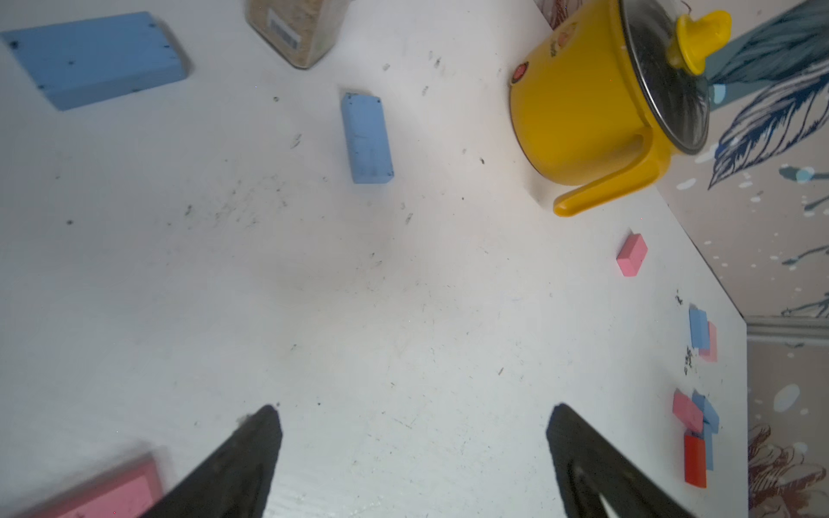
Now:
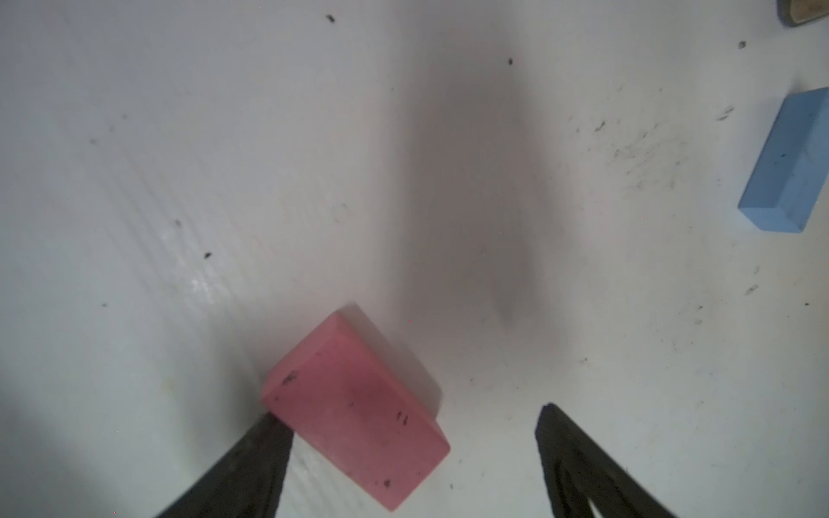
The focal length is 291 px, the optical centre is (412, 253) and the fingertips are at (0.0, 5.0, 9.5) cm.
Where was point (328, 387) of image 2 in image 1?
out of view
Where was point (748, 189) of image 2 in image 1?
[352, 168]
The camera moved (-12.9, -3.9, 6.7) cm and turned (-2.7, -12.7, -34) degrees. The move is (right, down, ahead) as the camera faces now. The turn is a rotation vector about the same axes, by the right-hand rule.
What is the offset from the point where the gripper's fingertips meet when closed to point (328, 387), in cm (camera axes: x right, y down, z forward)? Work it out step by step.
In image 1: out of view, so can't triangulate
Depth ≈ 8.4 cm
Right of the camera ≈ -2.4 cm
Down from the camera ≈ 3.6 cm
From the fingertips = (right, down, depth) - fingertips = (-2.4, 3.6, 8.4) - (0.0, 5.0, 9.5) = (-2.4, -1.4, -1.1) cm
Between the fingers? no
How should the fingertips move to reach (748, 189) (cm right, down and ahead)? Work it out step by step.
In image 1: (352, 168)
Lens distortion: small
With the camera's turn undone = (352, 168) rotated by (2.7, 12.7, 34) degrees = (476, 153)
Disparity in x = 476 - 748 = -272 px
Pixels from centre = 476 - 412 = 64 px
Depth = (focal length · move right - pixels from centre · move ahead) / disparity = (291 · (-12.9) - 64 · 6.7) / (-272) = (-3753.9 - 428.8) / (-272) = -4182.7 / (-272) = 15.4 cm
Right of the camera ≈ 17.9 cm
Down from the camera ≈ -3.2 cm
From the fingertips = (right, down, depth) - fingertips = (17.9, -3.2, 15.4) - (0.0, 5.0, 9.5) = (17.9, -8.2, 5.9) cm
Between the fingers? no
